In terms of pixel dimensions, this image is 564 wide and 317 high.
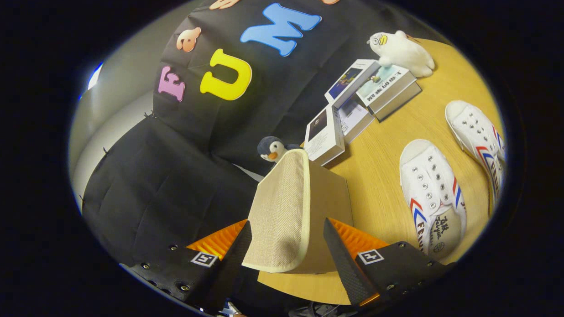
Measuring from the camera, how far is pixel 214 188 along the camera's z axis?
0.910 meters

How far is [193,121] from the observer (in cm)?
94.1

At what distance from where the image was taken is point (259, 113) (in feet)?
2.777

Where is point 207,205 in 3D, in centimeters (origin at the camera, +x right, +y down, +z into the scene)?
(-46.6, 33.1, 81.1)

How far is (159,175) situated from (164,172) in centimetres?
4.5

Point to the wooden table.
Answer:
(378, 157)

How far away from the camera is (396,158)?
0.246 metres

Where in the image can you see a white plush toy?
[401, 50]

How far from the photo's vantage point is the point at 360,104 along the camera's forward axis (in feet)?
1.326

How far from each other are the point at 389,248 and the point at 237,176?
107.9cm

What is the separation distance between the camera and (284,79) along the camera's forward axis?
671 mm

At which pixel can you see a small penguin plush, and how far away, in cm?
(273, 150), 54.1 cm

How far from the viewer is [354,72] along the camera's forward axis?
0.389 metres

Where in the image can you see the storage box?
(283, 207)

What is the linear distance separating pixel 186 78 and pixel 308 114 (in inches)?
33.72

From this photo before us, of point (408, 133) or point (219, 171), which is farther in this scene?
point (219, 171)

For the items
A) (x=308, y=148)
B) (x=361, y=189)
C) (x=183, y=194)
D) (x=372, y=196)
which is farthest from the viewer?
(x=183, y=194)

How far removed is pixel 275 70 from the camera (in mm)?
640

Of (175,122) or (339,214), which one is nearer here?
(339,214)

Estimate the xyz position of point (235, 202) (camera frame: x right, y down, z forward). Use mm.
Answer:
(-310, 331, 924)

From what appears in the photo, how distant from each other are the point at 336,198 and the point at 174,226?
872mm
